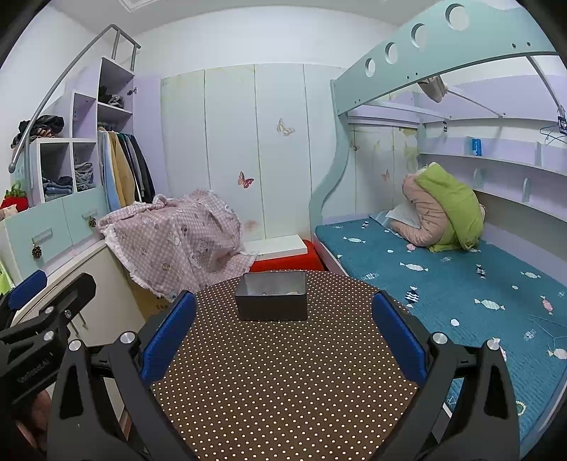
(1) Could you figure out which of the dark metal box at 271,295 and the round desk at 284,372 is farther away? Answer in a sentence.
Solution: Depth comparison of the dark metal box at 271,295 and the round desk at 284,372: the farther is the dark metal box.
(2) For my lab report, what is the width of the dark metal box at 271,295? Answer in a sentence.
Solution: To fit around the dark metal box at 271,295, the fingers should spread 14.2cm.
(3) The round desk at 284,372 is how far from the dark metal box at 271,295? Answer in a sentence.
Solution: The real-world distance between the dark metal box at 271,295 and the round desk at 284,372 is approximately 15.0cm.
